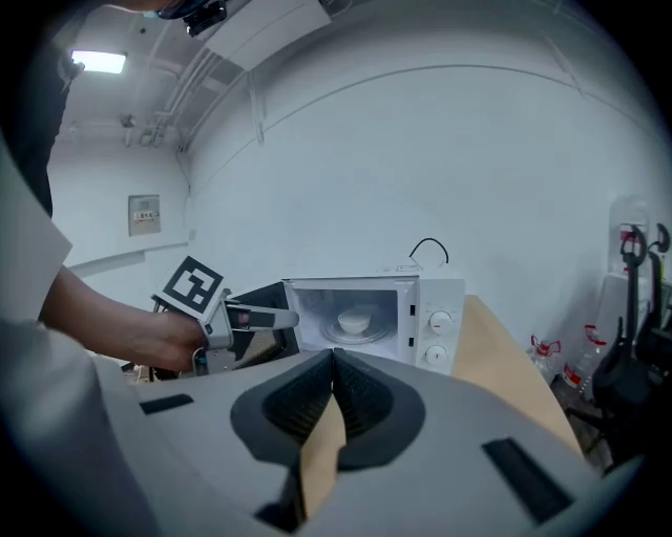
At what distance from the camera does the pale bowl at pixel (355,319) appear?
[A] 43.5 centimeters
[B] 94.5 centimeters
A

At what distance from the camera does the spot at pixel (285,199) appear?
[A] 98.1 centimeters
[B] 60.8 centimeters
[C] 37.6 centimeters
A

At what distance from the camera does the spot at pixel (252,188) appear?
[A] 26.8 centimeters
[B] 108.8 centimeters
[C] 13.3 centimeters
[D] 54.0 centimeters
B

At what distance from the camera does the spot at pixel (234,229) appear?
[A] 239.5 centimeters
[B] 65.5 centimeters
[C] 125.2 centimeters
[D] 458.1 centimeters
C

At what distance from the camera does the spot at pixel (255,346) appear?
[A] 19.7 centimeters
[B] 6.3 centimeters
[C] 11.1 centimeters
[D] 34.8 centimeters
D

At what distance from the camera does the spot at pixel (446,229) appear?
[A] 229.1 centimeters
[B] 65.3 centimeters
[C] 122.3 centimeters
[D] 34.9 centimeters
B

